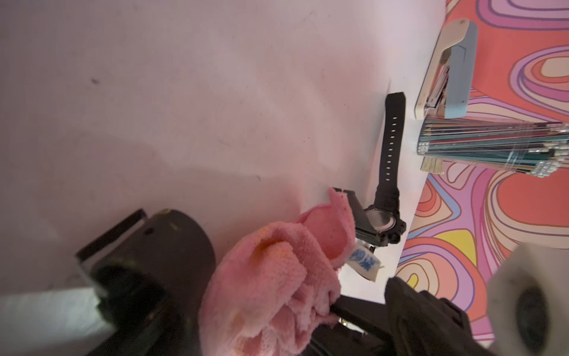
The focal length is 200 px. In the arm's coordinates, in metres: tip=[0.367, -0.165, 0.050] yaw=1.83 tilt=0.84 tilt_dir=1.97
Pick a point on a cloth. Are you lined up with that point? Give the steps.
Cloth: at (273, 287)
Going straight down, the gripper lands at: (241, 251)
Offset right in the picture: about -0.009 m (measured parallel to the ground, though from here the point appears right of the landing spot)
Offset up in the picture: about 0.009 m (measured parallel to the ground, though from here the point appears below the landing spot)
Picture right, in the arm's axes = (cos(yaw), sin(yaw)) = (cos(1.83), sin(1.83)) = (-0.256, 0.967)
Picture up, in the arm's axes = (-sin(yaw), cos(yaw)) = (-0.967, -0.256)
Move = offset right * picture right + offset up * picture up = -0.009 * (-0.256, 0.967) + 0.009 * (-0.967, -0.256) = (-0.006, -0.011) m
New position = tip + move = (0.367, -0.165) + (-0.006, -0.011) = (0.361, -0.176) m
Length of the move = sqrt((-0.006)^2 + (-0.011)^2) = 0.013 m
Lined up (within 0.02 m)? 0.013 < 0.02, so yes
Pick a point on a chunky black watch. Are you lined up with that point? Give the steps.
Chunky black watch: at (380, 226)
Going straight down, the gripper lands at: (241, 251)
Offset right in the picture: about 0.154 m
Offset up in the picture: about -0.045 m (measured parallel to the ground, though from here the point appears above the landing spot)
Picture right, in the arm's axes = (cos(yaw), sin(yaw)) = (cos(1.83), sin(1.83)) = (-0.256, 0.967)
Picture up, in the arm's axes = (-sin(yaw), cos(yaw)) = (-0.967, -0.256)
Move = offset right * picture right + offset up * picture up = 0.154 * (-0.256, 0.967) + (-0.045) * (-0.967, -0.256) = (0.004, 0.160) m
New position = tip + move = (0.367, -0.165) + (0.004, 0.160) = (0.371, -0.005) m
Length of the move = sqrt(0.004^2 + 0.160^2) = 0.160 m
Lined up (within 0.02 m)? 0.160 >= 0.02, so no
